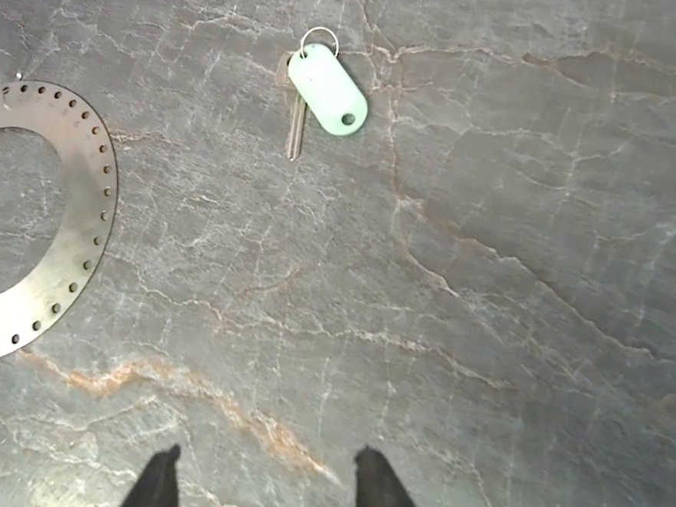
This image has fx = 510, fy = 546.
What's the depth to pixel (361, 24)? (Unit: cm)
23.9 cm
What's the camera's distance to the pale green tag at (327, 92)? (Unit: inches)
9.0 in
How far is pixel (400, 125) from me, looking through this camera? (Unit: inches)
8.9 in
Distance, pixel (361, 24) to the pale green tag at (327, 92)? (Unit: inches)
1.5 in
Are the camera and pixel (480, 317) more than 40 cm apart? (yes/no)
No
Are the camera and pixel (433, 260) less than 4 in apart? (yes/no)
No
